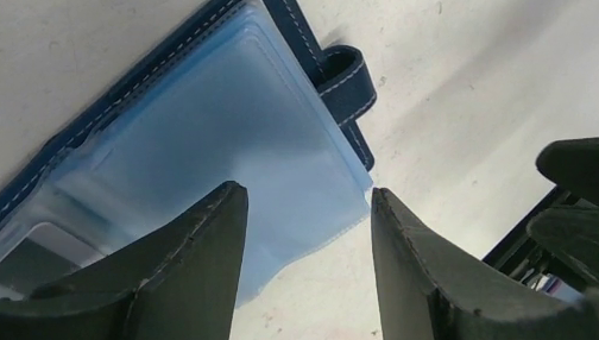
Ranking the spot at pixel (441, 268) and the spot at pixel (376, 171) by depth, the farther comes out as the spot at pixel (376, 171).
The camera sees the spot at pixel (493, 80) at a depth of 25.7 cm.
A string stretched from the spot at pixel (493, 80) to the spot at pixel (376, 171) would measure 8.5 cm.
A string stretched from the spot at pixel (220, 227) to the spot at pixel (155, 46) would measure 5.2 cm.
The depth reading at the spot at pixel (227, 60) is 13.7 cm.
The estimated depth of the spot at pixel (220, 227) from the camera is 11.7 cm.
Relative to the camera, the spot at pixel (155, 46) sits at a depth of 13.5 cm.
